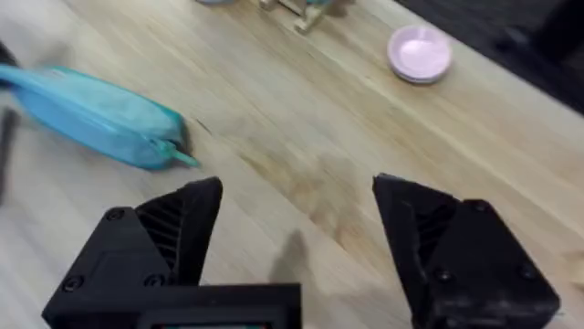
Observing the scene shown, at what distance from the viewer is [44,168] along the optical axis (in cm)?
43.6

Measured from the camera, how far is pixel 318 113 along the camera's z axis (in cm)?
43.1

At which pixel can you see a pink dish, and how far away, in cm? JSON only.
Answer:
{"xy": [418, 53], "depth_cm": 43.0}

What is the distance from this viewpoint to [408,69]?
0.42 metres

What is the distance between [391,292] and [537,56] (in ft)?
4.67

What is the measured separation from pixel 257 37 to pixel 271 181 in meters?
0.21

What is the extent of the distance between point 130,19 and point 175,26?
72 millimetres

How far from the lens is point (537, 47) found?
4.291 feet

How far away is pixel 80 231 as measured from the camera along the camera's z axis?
1.339 ft

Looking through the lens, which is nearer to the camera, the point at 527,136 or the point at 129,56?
the point at 527,136

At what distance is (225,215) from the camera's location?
0.40 m

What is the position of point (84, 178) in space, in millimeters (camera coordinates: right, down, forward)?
(-272, 24, 428)

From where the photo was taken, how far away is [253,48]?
18.38 inches

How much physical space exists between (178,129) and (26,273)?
0.25 meters

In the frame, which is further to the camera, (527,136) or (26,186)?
(26,186)

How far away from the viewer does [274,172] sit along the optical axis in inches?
16.21

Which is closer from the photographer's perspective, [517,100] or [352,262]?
[352,262]

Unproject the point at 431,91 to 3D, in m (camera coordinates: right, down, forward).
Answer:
(0.174, -0.088, 0.430)
